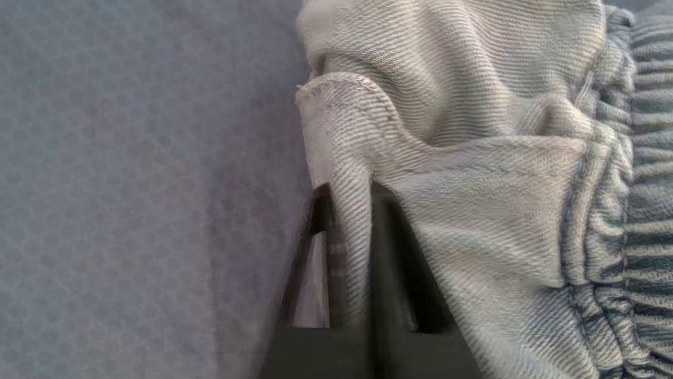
is the point at 34,180 closer than 36 cm to the camera
True or false?
true
Find out if the point at 216,288 is farther than 40 cm from the camera
True or false?
false
Work out how far the point at 144,79 is from the camera's viewpoint. Tell me briefly.
19.0 cm from the camera.
Please compute the straight-line distance between the point at 216,288 and the point at 144,121. Tell me briefly.
~7.9 cm
